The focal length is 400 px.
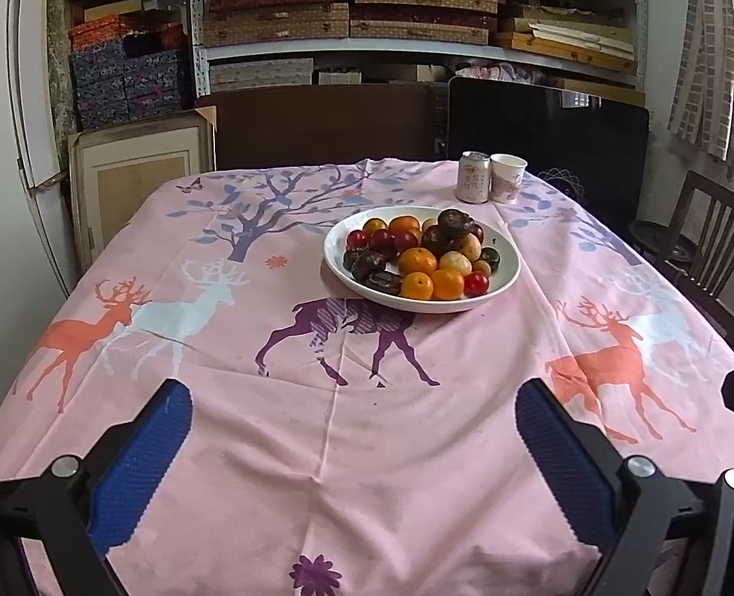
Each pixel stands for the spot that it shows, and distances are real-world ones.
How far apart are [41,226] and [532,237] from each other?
163.9 cm

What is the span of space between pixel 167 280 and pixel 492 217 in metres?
0.54

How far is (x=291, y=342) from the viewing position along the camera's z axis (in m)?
0.41

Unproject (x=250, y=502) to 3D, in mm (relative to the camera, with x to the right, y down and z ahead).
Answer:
(-82, 149, 251)

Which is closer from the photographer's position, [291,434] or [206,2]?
[291,434]

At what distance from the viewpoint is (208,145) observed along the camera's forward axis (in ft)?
4.20

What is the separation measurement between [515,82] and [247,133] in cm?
101.9

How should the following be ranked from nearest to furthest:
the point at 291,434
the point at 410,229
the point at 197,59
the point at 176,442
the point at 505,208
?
the point at 176,442 < the point at 291,434 < the point at 410,229 < the point at 505,208 < the point at 197,59

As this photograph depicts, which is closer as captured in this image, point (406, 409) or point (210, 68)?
point (406, 409)

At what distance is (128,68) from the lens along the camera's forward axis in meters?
1.18

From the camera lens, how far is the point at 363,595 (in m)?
0.19

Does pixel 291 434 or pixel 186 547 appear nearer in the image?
pixel 186 547

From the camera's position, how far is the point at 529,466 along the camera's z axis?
0.27 m

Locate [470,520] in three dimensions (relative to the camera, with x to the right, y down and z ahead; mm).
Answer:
(72, 154, 236)

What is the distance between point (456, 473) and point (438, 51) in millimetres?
1454

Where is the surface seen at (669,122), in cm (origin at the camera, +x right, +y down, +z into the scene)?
(132.1, -72.6, 121.4)

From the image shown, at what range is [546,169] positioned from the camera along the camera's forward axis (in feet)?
4.61

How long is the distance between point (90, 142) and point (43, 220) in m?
0.37

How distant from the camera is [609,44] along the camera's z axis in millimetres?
1201

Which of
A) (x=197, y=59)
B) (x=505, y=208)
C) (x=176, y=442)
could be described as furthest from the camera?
(x=197, y=59)

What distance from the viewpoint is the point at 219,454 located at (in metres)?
0.28

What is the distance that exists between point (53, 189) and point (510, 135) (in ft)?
6.00

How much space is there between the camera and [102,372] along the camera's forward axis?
33.4 cm
